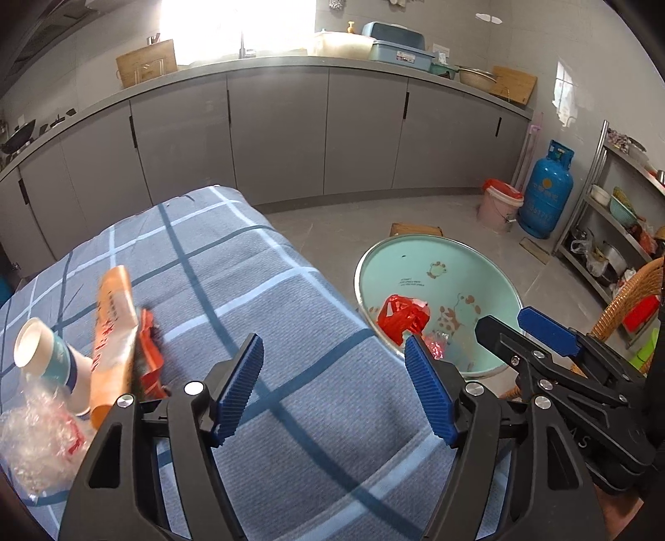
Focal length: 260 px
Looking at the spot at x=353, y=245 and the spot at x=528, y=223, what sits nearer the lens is the spot at x=353, y=245.
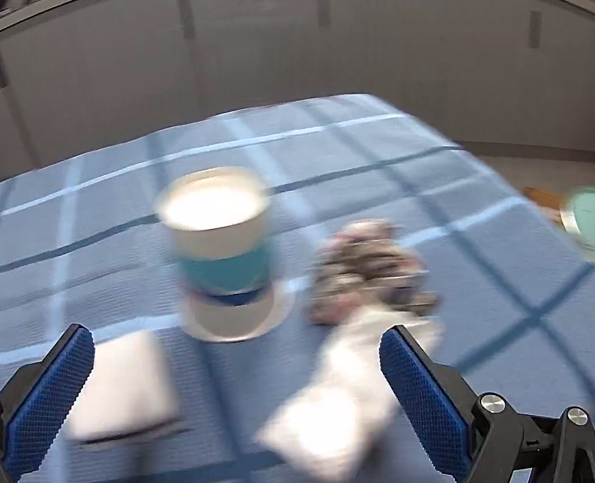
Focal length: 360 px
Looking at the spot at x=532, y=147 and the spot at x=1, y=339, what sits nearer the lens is the spot at x=1, y=339.
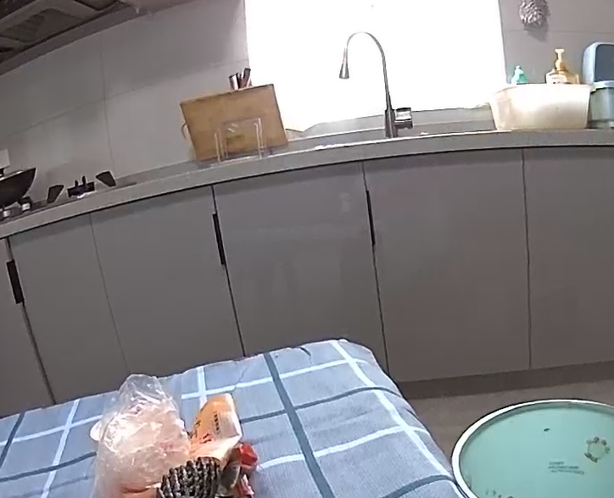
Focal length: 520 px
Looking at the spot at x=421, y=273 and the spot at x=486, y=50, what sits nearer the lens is the spot at x=421, y=273.
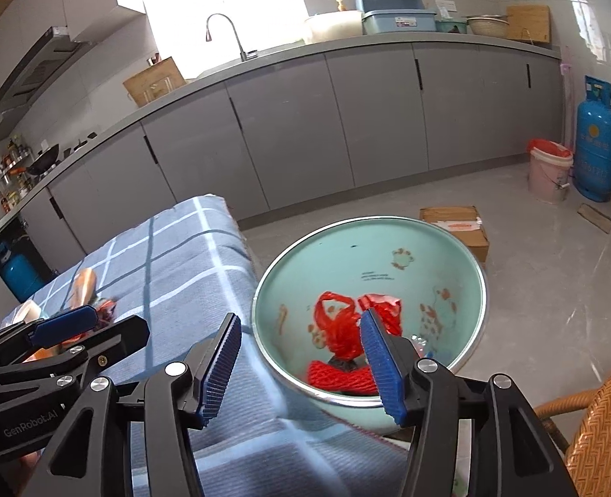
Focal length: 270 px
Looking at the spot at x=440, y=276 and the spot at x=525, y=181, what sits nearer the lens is the spot at x=440, y=276.
